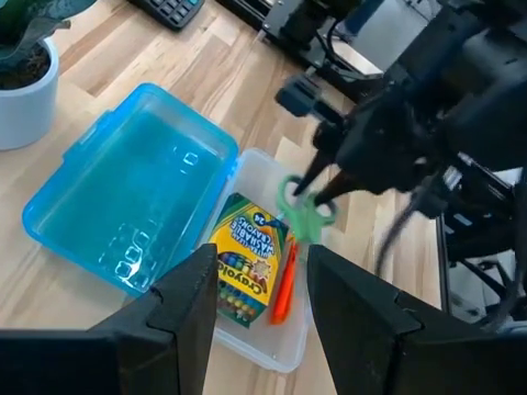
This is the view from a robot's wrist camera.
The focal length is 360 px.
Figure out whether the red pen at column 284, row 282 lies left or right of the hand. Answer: right
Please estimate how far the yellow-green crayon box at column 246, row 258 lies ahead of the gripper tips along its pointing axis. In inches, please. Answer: 7.9
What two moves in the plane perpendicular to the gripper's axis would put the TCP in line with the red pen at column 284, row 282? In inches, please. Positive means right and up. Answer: (1.6, -6.1)
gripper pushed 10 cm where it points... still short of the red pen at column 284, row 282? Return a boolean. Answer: true
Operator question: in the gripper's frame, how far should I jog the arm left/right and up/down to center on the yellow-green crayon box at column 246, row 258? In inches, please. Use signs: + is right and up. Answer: (-0.1, -4.3)
